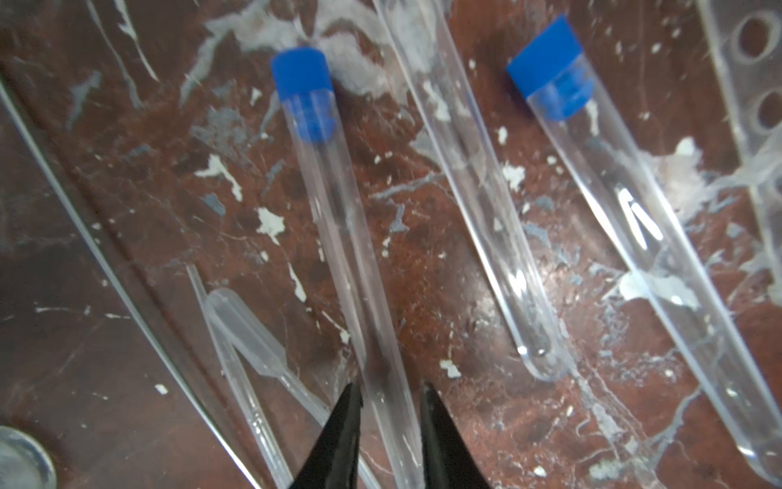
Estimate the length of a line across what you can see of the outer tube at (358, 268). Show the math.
Actual span ≈ 1.7 cm
Edge pixels: (332, 276), (376, 263)
Span in the image = sqrt((376 - 332)^2 + (276 - 263)^2) = 46 px
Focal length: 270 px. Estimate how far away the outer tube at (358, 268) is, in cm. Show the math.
Depth = focal length * actual span / span in the image = 270 * 1.7 / 46 = 10.0 cm
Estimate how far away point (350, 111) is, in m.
0.087
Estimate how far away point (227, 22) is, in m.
0.084
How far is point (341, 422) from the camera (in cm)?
7.4
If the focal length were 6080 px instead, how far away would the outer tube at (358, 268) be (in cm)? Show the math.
Depth = focal length * actual span / span in the image = 6080 * 1.7 / 46 = 224.7 cm
